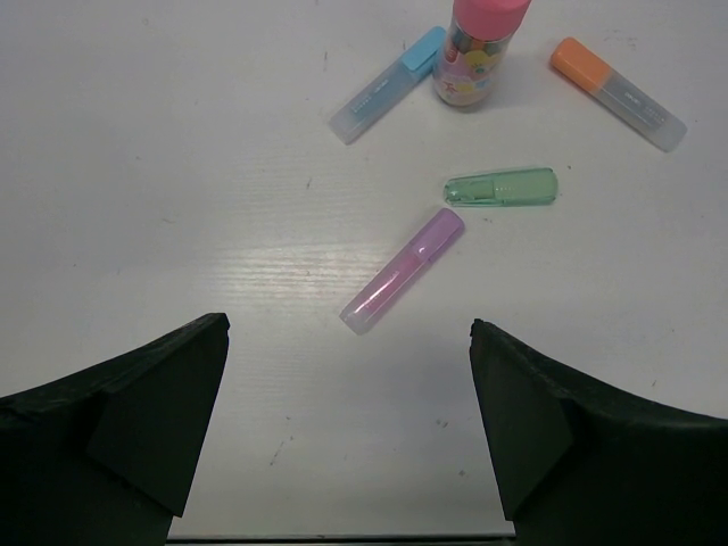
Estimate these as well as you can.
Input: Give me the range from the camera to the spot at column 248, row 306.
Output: 34.8cm
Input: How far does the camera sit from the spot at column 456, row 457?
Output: 33.7cm
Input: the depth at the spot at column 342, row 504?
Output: 33.7cm
